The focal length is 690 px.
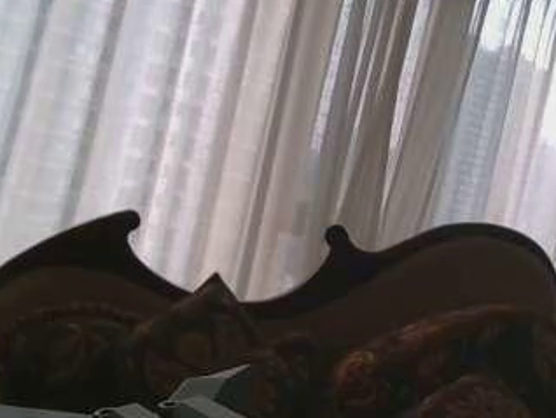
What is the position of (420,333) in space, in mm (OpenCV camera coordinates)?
(368, 321, 1742)

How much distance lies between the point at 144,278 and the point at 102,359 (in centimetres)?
34.7

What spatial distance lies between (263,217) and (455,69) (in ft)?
3.077

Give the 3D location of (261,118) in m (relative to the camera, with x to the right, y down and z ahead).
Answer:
(-0.050, -0.316, 2.445)

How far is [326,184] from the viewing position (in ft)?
8.235

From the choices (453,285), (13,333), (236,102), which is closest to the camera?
(13,333)

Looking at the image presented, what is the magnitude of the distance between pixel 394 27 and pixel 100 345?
1610 mm

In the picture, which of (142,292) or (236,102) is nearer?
(142,292)

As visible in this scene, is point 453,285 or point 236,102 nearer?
point 453,285

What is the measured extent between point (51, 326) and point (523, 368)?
44.47 inches

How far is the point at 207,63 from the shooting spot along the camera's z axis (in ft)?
7.847

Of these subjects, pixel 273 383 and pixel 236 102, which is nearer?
pixel 273 383

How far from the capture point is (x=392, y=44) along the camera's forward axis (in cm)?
251.7

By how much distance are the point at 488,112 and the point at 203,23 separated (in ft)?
3.715

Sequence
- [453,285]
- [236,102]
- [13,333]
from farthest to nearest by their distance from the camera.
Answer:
[236,102] → [453,285] → [13,333]

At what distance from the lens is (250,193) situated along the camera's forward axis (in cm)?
245.5

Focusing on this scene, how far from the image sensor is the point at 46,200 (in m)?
2.315

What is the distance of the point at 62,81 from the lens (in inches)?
90.60

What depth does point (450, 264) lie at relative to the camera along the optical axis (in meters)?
1.945

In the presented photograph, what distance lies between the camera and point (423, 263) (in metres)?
1.943

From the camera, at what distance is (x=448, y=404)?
1570 millimetres

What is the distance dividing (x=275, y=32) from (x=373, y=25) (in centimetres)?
36.5

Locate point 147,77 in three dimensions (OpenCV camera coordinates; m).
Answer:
(-0.417, -0.430, 2.353)
